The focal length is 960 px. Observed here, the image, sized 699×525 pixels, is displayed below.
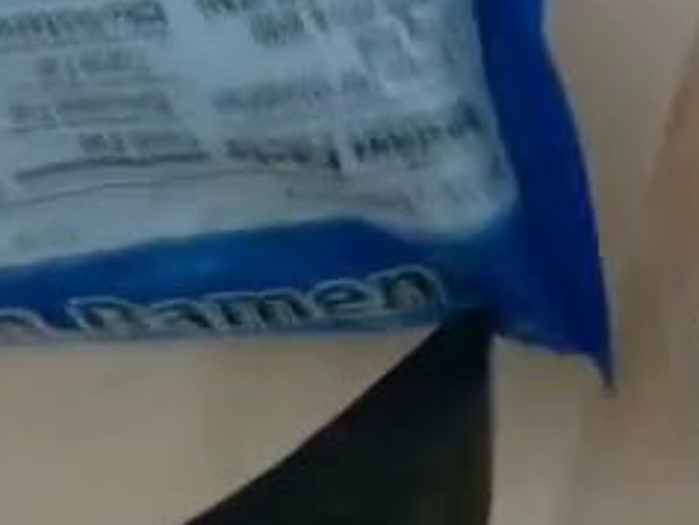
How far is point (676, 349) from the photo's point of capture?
0.115 m

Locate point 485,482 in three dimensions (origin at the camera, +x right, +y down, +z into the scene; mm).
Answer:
(13, 21, 92)

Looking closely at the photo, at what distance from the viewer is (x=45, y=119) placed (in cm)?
9.6

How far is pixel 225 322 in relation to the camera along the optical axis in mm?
116

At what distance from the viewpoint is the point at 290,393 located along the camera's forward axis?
12.5 centimetres

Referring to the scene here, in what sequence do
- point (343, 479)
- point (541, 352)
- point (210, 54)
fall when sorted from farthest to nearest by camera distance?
point (541, 352) > point (210, 54) > point (343, 479)

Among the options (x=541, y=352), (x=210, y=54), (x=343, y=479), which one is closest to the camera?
(x=343, y=479)

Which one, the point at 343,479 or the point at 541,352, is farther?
the point at 541,352

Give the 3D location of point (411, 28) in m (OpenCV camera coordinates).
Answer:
(0.006, -0.022, 0.087)

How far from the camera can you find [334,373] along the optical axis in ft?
0.403

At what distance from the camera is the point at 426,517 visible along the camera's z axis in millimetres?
66

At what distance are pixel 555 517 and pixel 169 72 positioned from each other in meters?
0.073

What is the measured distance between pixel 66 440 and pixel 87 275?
0.105ft

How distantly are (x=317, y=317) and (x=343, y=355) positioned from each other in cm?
1.1

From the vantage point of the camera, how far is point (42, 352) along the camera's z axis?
0.426ft

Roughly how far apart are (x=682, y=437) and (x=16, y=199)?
0.081 m

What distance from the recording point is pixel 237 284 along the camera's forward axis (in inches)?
4.33

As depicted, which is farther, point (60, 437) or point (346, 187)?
point (60, 437)

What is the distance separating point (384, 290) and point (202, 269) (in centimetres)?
2.0

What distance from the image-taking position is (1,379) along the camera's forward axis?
5.22 inches

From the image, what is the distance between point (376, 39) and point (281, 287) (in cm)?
3.3

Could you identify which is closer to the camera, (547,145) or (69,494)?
(547,145)

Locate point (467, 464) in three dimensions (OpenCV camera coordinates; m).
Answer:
(0.010, 0.017, 0.081)
